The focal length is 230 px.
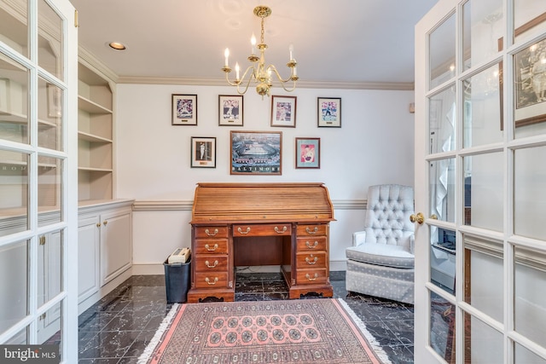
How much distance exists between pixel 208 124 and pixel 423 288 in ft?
8.76

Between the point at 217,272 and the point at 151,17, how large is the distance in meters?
2.26

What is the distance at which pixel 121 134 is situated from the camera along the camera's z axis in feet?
9.32

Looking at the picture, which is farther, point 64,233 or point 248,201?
point 248,201

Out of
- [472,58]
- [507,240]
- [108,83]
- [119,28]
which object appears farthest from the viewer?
[108,83]

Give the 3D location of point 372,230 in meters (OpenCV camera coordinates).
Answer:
(1.14, 0.56, 2.66)

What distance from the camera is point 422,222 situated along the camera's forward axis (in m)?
1.17

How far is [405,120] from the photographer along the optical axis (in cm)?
310

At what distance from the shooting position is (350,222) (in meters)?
3.06

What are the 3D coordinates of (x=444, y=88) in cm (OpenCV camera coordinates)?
(78, -43, 106)

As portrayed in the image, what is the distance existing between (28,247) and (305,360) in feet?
5.19

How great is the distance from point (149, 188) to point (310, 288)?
2.22 metres

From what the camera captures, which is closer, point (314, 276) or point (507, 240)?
point (507, 240)

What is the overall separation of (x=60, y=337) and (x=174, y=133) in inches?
91.2

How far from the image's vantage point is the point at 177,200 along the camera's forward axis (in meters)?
2.88

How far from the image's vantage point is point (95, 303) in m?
2.19

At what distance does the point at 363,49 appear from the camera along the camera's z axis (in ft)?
7.47

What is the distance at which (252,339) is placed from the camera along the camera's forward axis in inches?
66.7

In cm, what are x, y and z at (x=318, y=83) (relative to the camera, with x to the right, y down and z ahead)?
(59, -128, 298)

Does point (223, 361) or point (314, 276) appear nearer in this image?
point (223, 361)

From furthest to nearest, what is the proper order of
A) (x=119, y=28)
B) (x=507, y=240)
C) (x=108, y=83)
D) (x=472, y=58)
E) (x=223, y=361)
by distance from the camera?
1. (x=108, y=83)
2. (x=119, y=28)
3. (x=223, y=361)
4. (x=472, y=58)
5. (x=507, y=240)

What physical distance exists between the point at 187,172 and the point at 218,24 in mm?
1688

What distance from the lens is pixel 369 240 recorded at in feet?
8.55
